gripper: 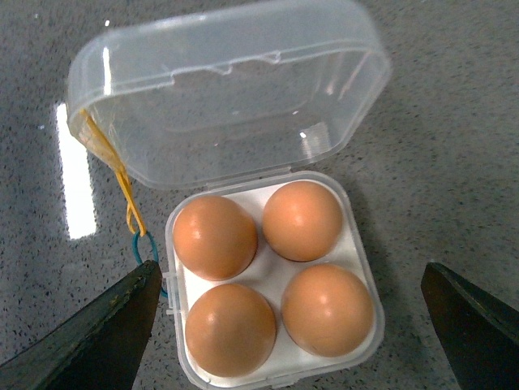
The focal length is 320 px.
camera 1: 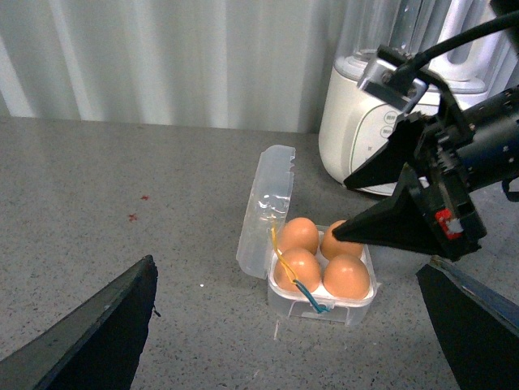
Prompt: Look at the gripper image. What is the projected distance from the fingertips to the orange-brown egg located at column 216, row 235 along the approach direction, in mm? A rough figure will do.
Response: Approximately 42 mm

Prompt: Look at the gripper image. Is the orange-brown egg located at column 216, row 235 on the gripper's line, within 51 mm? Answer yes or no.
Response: Yes

